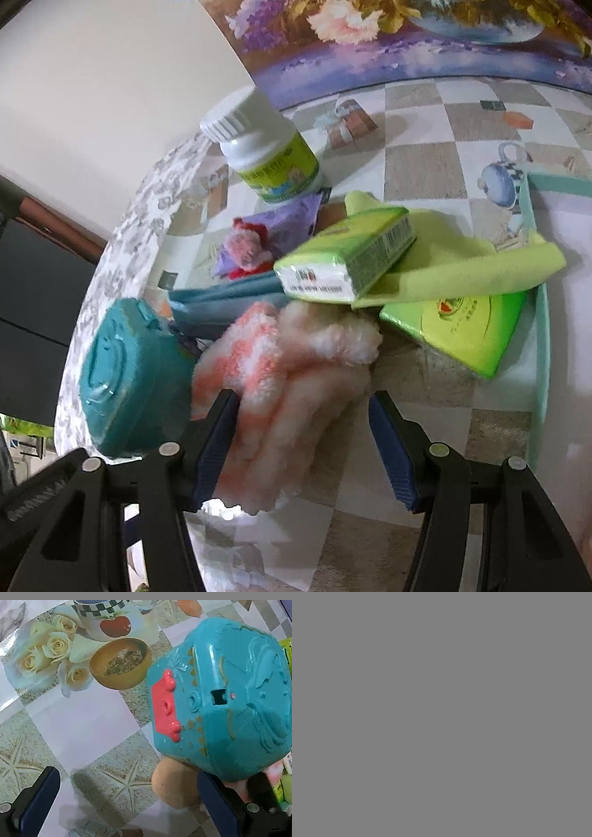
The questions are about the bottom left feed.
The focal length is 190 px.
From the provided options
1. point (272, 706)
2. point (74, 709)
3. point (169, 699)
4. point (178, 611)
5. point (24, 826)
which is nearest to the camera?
point (24, 826)

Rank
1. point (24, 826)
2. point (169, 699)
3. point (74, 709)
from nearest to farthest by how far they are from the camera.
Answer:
point (24, 826) < point (169, 699) < point (74, 709)

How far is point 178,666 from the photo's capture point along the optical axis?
95mm

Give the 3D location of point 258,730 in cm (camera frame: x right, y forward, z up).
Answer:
(5.4, 7.8, -0.5)

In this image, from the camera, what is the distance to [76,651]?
13.0 centimetres

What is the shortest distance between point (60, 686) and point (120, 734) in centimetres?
5.8

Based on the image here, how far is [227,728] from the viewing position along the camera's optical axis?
73 millimetres

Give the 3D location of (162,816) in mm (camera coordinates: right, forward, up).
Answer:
(17, 156, -90)

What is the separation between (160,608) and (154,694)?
0.309ft

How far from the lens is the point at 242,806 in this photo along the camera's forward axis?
7.2cm

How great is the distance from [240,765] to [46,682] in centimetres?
13.4

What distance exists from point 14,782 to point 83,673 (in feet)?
0.33

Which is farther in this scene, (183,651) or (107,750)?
(107,750)

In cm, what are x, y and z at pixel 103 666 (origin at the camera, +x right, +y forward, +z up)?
(-3.2, 13.9, 4.0)

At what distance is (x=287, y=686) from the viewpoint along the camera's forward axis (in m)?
0.09

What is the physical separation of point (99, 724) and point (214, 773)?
0.292ft

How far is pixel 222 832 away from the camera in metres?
0.07

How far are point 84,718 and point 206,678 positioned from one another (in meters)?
0.09

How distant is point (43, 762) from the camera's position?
12.2 centimetres

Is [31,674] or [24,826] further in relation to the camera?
[31,674]

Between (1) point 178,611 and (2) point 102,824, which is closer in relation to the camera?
(2) point 102,824

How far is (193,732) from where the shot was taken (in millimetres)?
87

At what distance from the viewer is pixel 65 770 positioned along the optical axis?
128 millimetres
